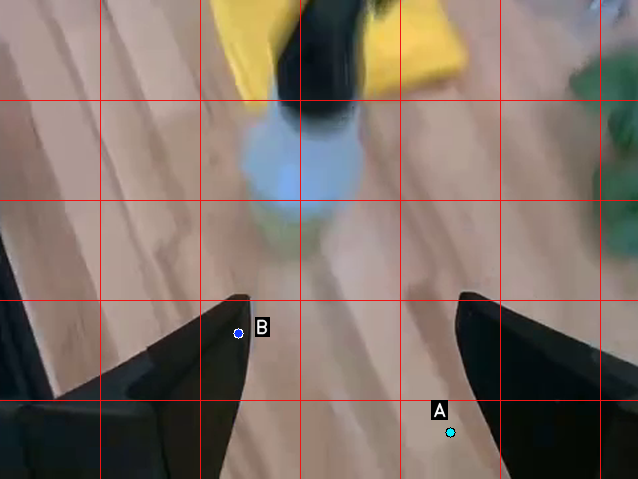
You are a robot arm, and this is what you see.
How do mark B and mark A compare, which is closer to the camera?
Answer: mark B
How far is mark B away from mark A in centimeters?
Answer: 31.6
